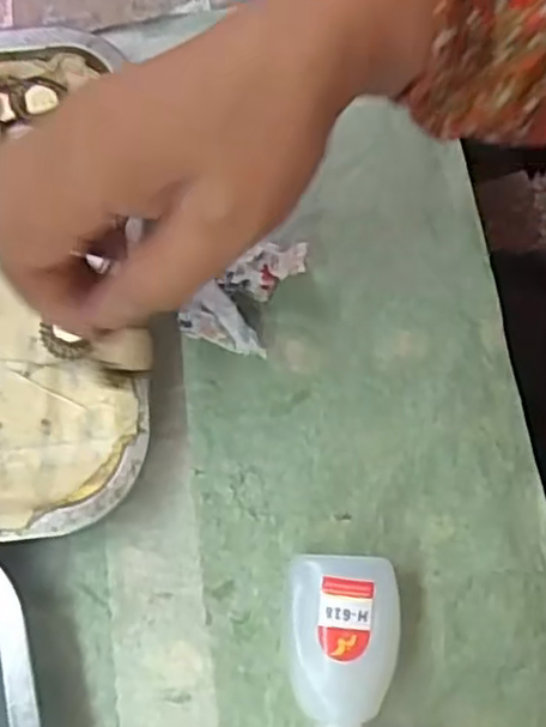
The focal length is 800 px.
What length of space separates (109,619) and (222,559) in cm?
5.2

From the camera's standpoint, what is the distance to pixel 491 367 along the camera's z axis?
0.358 m

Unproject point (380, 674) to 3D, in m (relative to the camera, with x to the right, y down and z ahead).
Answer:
(0.040, 0.116, 0.295)

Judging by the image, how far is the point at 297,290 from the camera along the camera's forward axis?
1.205 feet

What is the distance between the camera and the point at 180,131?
243 millimetres

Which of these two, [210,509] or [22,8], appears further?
[22,8]

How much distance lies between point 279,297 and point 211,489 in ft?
0.301

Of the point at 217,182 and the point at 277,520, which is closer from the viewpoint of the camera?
the point at 217,182

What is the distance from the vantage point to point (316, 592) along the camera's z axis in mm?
300

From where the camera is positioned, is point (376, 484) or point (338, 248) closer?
point (376, 484)

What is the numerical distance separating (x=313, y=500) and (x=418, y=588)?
0.185 feet

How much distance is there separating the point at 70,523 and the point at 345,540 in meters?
0.113

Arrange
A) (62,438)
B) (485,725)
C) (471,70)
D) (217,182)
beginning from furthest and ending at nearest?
(62,438) → (485,725) → (471,70) → (217,182)

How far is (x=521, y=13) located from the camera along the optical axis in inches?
10.40

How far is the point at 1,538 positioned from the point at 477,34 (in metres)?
0.254

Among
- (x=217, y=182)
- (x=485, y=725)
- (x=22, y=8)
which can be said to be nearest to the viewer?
(x=217, y=182)

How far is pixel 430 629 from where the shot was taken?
0.324 m

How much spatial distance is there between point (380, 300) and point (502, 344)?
0.058m

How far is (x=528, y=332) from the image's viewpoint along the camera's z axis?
442 mm

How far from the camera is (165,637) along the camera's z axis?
0.323 meters

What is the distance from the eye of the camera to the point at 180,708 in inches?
12.41

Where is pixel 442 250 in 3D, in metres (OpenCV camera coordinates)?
(0.079, -0.052, 0.377)

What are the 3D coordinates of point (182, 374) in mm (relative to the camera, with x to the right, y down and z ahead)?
(-40, 5, 357)
